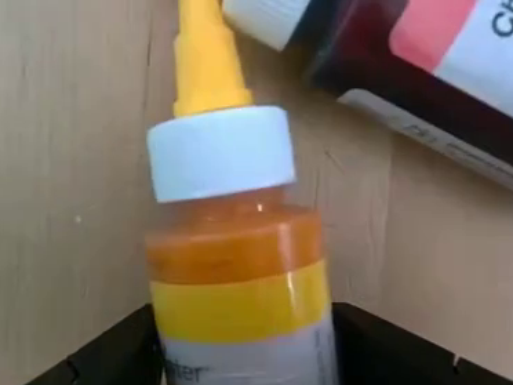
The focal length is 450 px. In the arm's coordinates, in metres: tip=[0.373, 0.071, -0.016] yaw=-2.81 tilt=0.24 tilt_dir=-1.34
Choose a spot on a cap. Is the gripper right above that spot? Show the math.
Cap: pixel (276, 22)
Going straight down, the gripper lands at: (253, 321)
Error right in the picture ≈ 0.001 m
Error up in the picture ≈ 0.060 m
Picture right, in the arm's axes = (cos(yaw), sin(yaw)) = (cos(-2.81), sin(-2.81)) = (-0.946, -0.326)
Picture up, in the arm's axes = (-sin(yaw), cos(yaw)) = (0.326, -0.946)
Move = error right × picture right + error up × picture up = 0.001 × (-0.946, -0.326) + 0.060 × (0.326, -0.946) = (0.019, -0.057) m
Target = tip + move = (0.373, 0.071) + (0.019, -0.057) = (0.392, 0.014) m
Distance to move = √(0.019² + (-0.057)²) = 0.060 m
Lined up (within 0.02 m)? 0.060 ≥ 0.02, so no
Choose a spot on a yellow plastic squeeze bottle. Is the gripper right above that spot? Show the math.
Yellow plastic squeeze bottle: pixel (236, 253)
Going straight down, the gripper lands at: (253, 321)
Error right in the picture ≈ -0.006 m
Error up in the picture ≈ 0.021 m
Picture right, in the arm's axes = (cos(yaw), sin(yaw)) = (cos(-2.81), sin(-2.81)) = (-0.946, -0.326)
Picture up, in the arm's axes = (-sin(yaw), cos(yaw)) = (0.326, -0.946)
Move = error right × picture right + error up × picture up = -0.006 × (-0.946, -0.326) + 0.021 × (0.326, -0.946) = (0.013, -0.018) m
Target = tip + move = (0.373, 0.071) + (0.013, -0.018) = (0.386, 0.053) m
Distance to move = √(0.013² + (-0.018)²) = 0.022 m
Lined up (within 0.02 m)? 0.022 ≥ 0.02, so no
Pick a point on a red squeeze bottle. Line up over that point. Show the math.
Red squeeze bottle: pixel (509, 80)
Going straight down, the gripper lands at: (253, 321)
Error right in the picture ≈ 0.037 m
Error up in the picture ≈ 0.050 m
Picture right, in the arm's axes = (cos(yaw), sin(yaw)) = (cos(-2.81), sin(-2.81)) = (-0.946, -0.326)
Picture up, in the arm's axes = (-sin(yaw), cos(yaw)) = (0.326, -0.946)
Move = error right × picture right + error up × picture up = 0.037 × (-0.946, -0.326) + 0.050 × (0.326, -0.946) = (-0.019, -0.059) m
Target = tip + move = (0.373, 0.071) + (-0.019, -0.059) = (0.354, 0.012) m
Distance to move = √((-0.019)² + (-0.059)²) = 0.062 m
Already lined up (within 0.02 m)? 0.062 ≥ 0.02, so no
